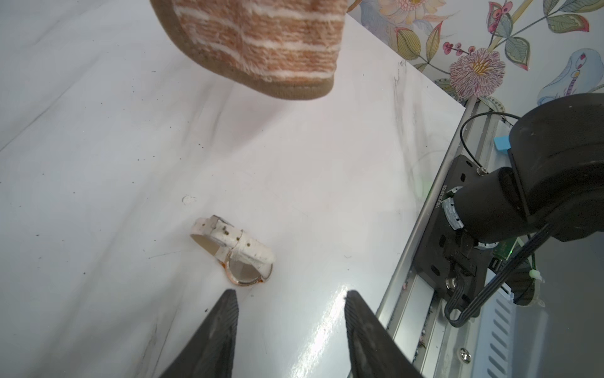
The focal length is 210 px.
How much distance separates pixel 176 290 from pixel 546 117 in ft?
0.982

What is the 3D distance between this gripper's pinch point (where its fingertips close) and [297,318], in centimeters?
7.7

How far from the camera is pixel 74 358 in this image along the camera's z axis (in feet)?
0.386

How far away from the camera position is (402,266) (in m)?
0.206

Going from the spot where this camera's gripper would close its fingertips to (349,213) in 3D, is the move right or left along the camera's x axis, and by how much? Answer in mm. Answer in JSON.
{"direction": "right", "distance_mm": 50}

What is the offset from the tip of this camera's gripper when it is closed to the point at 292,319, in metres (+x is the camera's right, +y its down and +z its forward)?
(-0.005, 0.043, 0.062)

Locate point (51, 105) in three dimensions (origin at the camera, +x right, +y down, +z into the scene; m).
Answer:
(-0.204, -0.060, 0.174)

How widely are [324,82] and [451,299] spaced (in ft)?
0.680

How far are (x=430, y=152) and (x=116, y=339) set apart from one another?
0.363 m

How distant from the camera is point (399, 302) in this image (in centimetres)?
18.8

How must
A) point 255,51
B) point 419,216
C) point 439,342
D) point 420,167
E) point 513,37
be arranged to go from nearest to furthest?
point 255,51 → point 439,342 → point 419,216 → point 420,167 → point 513,37

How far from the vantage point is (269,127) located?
232mm

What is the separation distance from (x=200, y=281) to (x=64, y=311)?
0.074m

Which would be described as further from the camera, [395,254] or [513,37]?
[513,37]

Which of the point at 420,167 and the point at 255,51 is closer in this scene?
the point at 255,51

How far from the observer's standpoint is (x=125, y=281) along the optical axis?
139mm

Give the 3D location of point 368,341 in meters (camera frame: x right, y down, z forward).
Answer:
(0.023, 0.048, 0.070)

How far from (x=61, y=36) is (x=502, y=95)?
649 mm

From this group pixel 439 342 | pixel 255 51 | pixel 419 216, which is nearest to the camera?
pixel 255 51

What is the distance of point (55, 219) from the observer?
0.142 m

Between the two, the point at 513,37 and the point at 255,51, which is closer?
the point at 255,51

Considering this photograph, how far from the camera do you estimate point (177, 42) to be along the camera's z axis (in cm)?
10.5

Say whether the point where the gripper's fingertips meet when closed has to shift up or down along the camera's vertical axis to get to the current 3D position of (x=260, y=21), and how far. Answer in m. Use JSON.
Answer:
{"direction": "up", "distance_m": 0.116}

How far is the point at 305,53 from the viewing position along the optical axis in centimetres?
10.1

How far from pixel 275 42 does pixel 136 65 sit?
0.203 meters

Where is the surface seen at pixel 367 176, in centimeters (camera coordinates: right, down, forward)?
(7.9, -0.9, 24.3)

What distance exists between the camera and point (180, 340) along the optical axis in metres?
0.134
